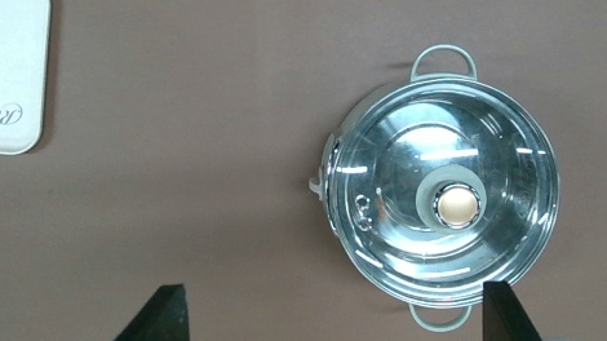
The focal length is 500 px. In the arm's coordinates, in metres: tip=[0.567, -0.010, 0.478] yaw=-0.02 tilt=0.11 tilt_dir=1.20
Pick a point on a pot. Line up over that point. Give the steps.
Pot: at (435, 184)
Where the gripper would land: (343, 159)
Gap right in the picture ≈ 0.090 m
Gap up in the picture ≈ -0.019 m
Picture right, in the arm's axes = (cos(yaw), sin(yaw)) = (cos(-0.02), sin(-0.02)) = (1.000, -0.020)
Picture up, in the arm's axes = (-sin(yaw), cos(yaw)) = (0.020, 1.000)
Move = gap right · picture right + gap up · picture up = 0.090 · (1.000, -0.020) + (-0.019) · (0.020, 1.000) = (0.090, -0.021) m
New position = tip + move = (0.567, -0.010) + (0.090, -0.021) = (0.657, -0.031) m
Distance to move = √(0.090² + (-0.021)²) = 0.092 m
Already lined up (within 0.02 m)? 0.092 ≥ 0.02, so no
